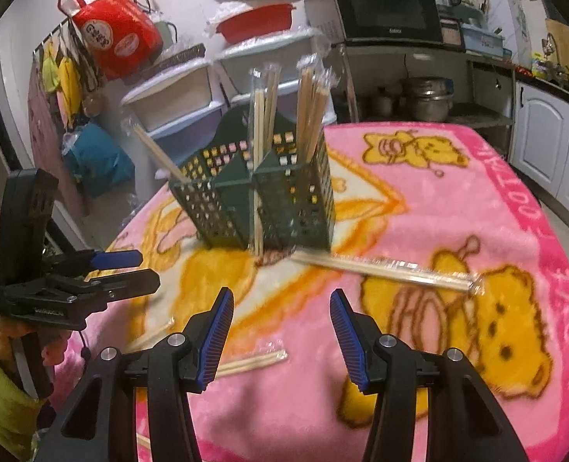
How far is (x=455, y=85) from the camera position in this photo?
3.317ft

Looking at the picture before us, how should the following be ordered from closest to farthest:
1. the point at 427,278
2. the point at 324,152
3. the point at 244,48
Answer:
the point at 427,278, the point at 324,152, the point at 244,48

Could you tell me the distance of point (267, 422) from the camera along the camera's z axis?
0.460 ft

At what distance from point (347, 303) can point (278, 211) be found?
154 mm

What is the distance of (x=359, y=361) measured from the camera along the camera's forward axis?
6.9 cm

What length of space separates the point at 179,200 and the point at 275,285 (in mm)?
155

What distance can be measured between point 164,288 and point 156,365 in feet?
0.838

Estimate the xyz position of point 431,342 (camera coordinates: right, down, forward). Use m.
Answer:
(0.121, 0.091, 0.153)

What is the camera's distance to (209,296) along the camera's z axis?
10.04 inches

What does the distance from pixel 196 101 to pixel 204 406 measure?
0.828 meters

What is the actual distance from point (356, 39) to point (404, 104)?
44.4 cm

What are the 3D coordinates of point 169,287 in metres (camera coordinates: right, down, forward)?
(-0.152, 0.074, 0.282)

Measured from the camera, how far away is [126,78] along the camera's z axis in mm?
722

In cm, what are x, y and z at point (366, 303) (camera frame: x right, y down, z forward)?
(7.5, 6.6, 20.1)

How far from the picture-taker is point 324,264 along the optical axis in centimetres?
24.4

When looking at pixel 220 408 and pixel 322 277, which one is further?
pixel 322 277

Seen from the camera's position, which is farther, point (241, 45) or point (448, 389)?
point (241, 45)

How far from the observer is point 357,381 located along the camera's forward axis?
0.067 m

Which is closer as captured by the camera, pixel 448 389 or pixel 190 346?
pixel 448 389

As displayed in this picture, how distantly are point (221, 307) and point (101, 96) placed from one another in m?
1.241

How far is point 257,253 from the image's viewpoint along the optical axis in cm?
28.3

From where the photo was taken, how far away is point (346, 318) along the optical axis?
3.70 inches

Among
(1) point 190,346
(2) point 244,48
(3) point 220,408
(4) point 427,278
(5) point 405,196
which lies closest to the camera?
(1) point 190,346
